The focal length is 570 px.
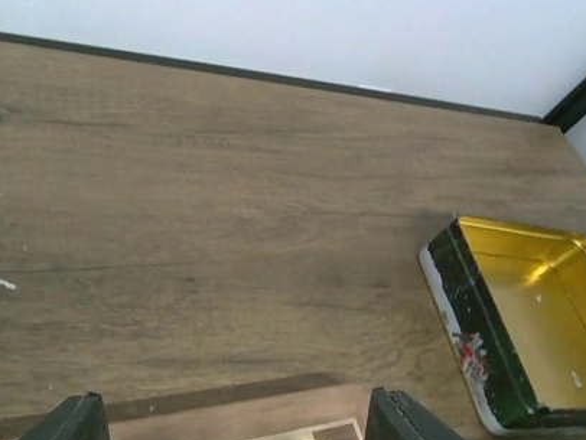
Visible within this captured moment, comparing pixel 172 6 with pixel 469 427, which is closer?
pixel 469 427

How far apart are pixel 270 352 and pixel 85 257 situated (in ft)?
0.465

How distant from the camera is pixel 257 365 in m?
0.379

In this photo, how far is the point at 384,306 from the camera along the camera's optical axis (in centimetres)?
46.7

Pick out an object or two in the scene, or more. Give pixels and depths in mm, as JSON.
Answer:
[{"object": "tin", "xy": [547, 319], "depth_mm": 547}, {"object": "board", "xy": [199, 426], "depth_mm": 310}]

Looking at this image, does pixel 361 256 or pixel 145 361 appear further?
pixel 361 256

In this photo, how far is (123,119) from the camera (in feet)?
1.523

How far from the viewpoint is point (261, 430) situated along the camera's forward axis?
0.325 metres

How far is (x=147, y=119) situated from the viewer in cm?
47.8

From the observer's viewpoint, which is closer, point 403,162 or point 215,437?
point 215,437

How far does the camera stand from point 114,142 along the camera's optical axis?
1.455 feet

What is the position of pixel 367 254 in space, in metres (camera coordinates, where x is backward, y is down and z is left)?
(-0.496, 0.030, -0.063)

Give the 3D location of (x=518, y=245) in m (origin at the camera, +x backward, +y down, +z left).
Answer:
(-0.554, 0.025, -0.211)

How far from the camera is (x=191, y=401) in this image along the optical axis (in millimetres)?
342

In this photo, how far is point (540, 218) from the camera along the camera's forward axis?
65.9cm

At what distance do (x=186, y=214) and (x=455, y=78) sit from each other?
46.7cm

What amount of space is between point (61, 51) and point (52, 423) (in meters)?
0.476

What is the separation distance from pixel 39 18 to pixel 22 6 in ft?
0.059
